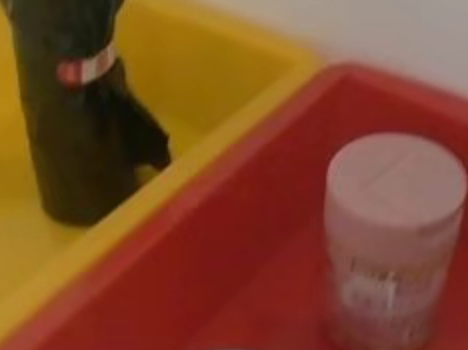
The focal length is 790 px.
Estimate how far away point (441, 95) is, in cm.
34.0
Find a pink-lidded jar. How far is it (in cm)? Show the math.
Position in the image: (395, 185)
Edge pixels: (326, 235), (450, 258)
Span in the image = sqrt((450 - 326)**2 + (258 - 235)**2) = 126 px
Physical span ~ 4.5 cm
Distance from the camera = focal length * physical span / span in the image = 790 * 4.5 / 126 = 28.2 cm
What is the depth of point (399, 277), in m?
0.280
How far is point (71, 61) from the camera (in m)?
0.303
